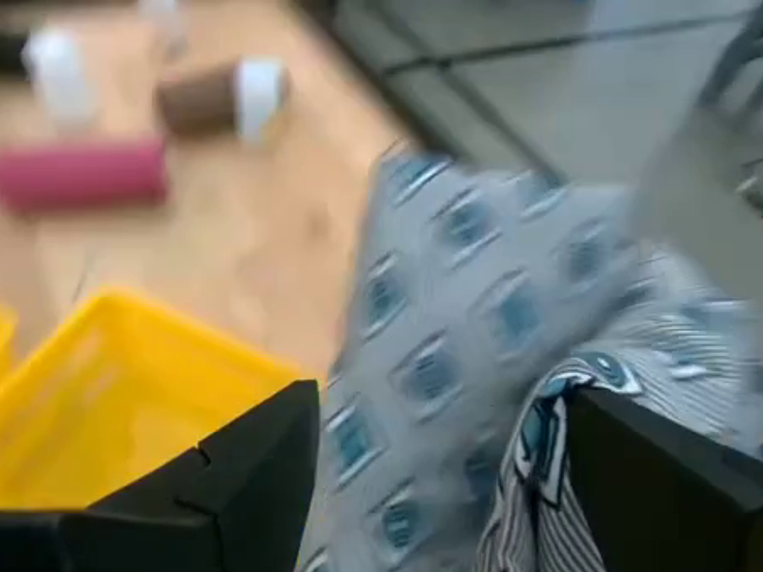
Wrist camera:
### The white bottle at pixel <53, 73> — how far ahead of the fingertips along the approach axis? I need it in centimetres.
35.1

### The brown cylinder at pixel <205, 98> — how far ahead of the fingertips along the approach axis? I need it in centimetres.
38.6

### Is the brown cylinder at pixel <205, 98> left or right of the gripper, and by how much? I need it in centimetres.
left: 15.9

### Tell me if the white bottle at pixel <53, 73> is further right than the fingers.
no

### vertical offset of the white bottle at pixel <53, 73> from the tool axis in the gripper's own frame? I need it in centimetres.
up: 7.6

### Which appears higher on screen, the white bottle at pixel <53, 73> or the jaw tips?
the white bottle at pixel <53, 73>

